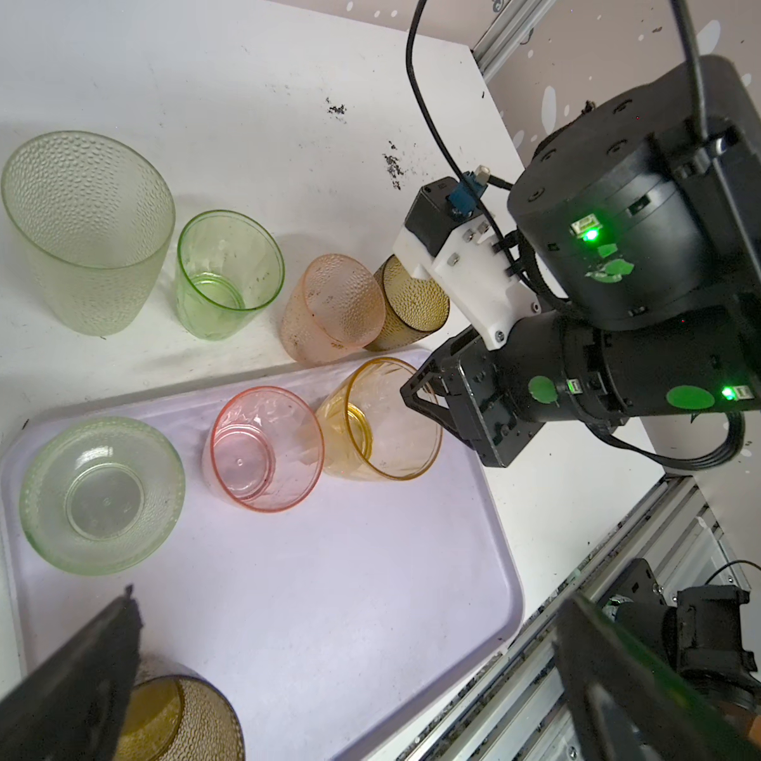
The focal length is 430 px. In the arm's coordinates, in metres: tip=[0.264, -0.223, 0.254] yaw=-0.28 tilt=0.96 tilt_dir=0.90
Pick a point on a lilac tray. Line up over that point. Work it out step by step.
Lilac tray: pixel (338, 606)
Going straight down, the gripper lands at: (172, 581)
Offset right in the picture ≈ 0.127 m
Offset up in the picture ≈ -0.020 m
Picture right, in the arm's axes = (cos(yaw), sin(yaw)) = (cos(-0.28), sin(-0.28)) = (0.961, -0.276)
Picture up, in the arm's axes = (-sin(yaw), cos(yaw)) = (0.276, 0.961)
Move = offset right × picture right + offset up × picture up = 0.127 × (0.961, -0.276) + (-0.020) × (0.276, 0.961) = (0.117, -0.054) m
New position = tip + move = (0.264, -0.223) + (0.117, -0.054) = (0.381, -0.277) m
Length of the move = √(0.117² + (-0.054)²) = 0.129 m
Lined up before the move (within 0.02 m)? 0.129 ≥ 0.02, so no
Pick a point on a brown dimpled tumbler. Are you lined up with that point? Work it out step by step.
Brown dimpled tumbler: pixel (313, 326)
Going straight down, the gripper lands at: (172, 581)
Offset right in the picture ≈ 0.063 m
Offset up in the picture ≈ 0.160 m
Picture right, in the arm's axes = (cos(yaw), sin(yaw)) = (cos(-0.28), sin(-0.28)) = (0.961, -0.276)
Picture up, in the arm's axes = (-sin(yaw), cos(yaw)) = (0.276, 0.961)
Move = offset right × picture right + offset up × picture up = 0.063 × (0.961, -0.276) + 0.160 × (0.276, 0.961) = (0.105, 0.136) m
New position = tip + move = (0.264, -0.223) + (0.105, 0.136) = (0.369, -0.087) m
Length of the move = √(0.105² + 0.136²) = 0.172 m
Lined up (within 0.02 m)? 0.172 ≥ 0.02, so no
